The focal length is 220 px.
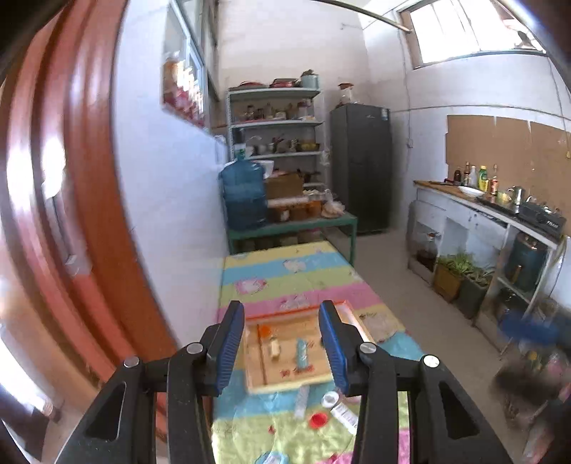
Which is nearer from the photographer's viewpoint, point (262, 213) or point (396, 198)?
point (262, 213)

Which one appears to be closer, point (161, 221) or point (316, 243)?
point (161, 221)

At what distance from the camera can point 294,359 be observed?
470 millimetres

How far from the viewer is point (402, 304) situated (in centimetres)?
132.2

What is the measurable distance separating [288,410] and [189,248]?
423 mm

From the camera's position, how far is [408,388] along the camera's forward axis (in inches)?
2.43

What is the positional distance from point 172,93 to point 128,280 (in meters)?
0.43

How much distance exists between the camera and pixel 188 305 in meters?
0.41

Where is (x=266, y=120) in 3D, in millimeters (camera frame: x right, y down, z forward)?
(-175, -1287, 1927)

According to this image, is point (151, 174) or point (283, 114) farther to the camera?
point (283, 114)

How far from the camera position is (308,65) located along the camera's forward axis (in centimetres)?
195.5

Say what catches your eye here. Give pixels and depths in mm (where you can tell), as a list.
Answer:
- gas stove (542, 218)
- green bench (293, 225): 1298 mm
- blue water jug (244, 196)
- dark fridge (360, 168): 2084 mm
- counter (482, 207)
- metal shelf rack (275, 121): 1929 mm

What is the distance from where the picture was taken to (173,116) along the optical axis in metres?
0.40

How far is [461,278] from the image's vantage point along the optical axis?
108.8 cm

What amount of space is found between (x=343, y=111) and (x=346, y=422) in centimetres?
237.8

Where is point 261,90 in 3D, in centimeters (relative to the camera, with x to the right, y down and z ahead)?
(-22.2, -159.3, 177.9)

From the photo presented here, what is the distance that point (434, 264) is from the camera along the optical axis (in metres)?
1.44

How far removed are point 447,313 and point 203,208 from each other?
156.6 cm
